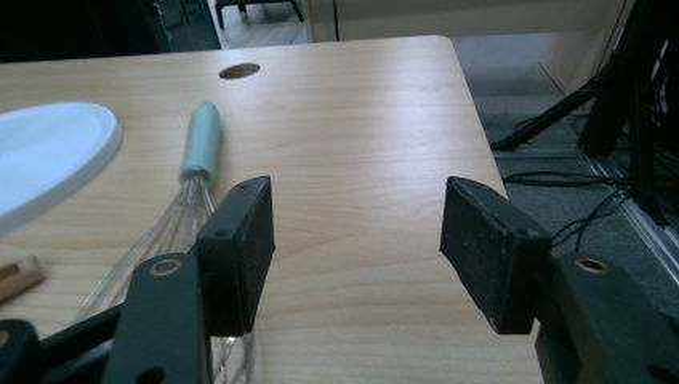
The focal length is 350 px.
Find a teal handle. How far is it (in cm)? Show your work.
Pixel: (204, 133)
Opposite edges: (186, 139), (219, 145)
Apparent span = sqrt((219 - 186)^2 + (145 - 139)^2) = 34 px
Physical span: about 2.3 cm
Depth = focal length * physical span / apparent span = 350 * 2.3 / 34 = 23.7 cm
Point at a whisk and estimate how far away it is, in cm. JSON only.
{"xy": [170, 234], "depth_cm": 21.2}
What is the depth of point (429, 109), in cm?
29.5
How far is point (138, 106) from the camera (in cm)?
36.6
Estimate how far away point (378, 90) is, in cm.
33.5
